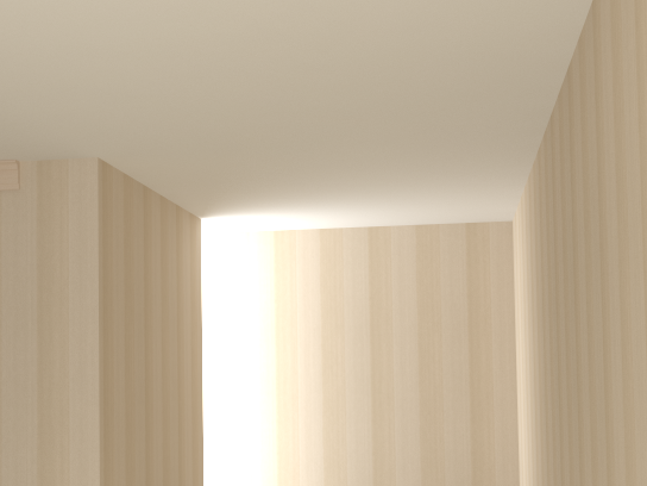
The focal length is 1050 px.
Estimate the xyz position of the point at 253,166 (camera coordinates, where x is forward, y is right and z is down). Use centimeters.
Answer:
(487, -32, -35)

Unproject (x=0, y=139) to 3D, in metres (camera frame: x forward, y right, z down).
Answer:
(4.21, -1.30, -0.41)

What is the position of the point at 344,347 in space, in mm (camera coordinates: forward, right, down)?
(6875, 135, 680)

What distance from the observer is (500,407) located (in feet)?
22.0

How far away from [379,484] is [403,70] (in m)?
3.92

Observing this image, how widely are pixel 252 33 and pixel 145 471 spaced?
109 inches

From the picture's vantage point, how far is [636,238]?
87.2 inches

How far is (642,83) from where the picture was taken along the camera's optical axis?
2.12 meters

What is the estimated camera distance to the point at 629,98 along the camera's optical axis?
7.48 ft

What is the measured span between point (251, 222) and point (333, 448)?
1563mm

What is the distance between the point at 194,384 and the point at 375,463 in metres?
1.40

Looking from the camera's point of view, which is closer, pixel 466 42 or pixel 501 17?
pixel 501 17

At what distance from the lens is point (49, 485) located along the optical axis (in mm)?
4438

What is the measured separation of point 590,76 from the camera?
2.91m

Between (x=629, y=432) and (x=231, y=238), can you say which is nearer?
(x=629, y=432)

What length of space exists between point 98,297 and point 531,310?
2165mm

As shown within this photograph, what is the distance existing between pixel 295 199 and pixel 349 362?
4.89 ft

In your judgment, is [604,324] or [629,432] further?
[604,324]

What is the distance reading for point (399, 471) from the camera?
22.1 feet

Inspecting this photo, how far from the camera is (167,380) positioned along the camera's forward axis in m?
5.54

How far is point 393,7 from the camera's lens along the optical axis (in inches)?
112

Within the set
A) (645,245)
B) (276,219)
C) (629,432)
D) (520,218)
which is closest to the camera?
(645,245)

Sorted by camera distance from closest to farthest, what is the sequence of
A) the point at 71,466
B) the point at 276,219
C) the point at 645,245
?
the point at 645,245 < the point at 71,466 < the point at 276,219
